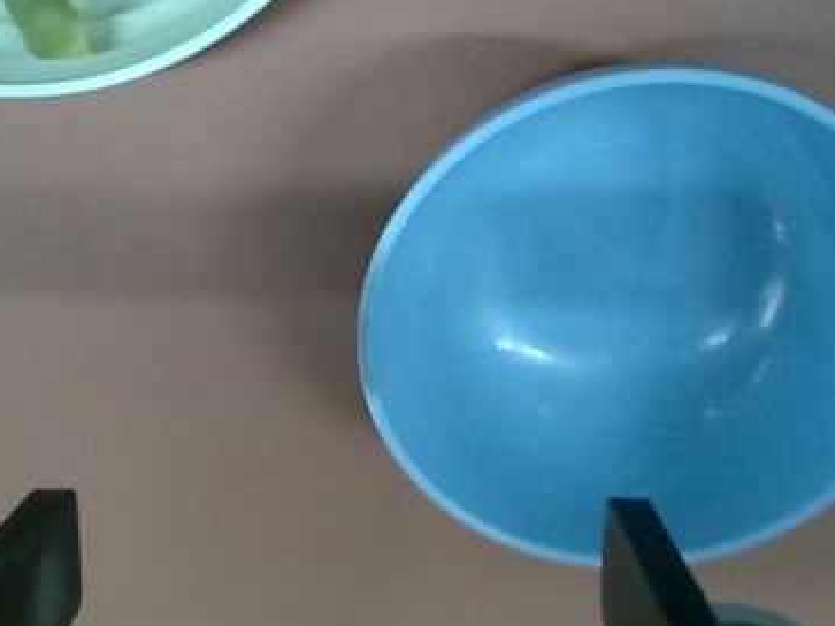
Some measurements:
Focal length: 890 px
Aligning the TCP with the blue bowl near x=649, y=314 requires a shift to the right.
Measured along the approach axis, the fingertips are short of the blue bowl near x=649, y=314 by 4 in.
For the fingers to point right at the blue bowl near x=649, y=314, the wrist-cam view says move up.
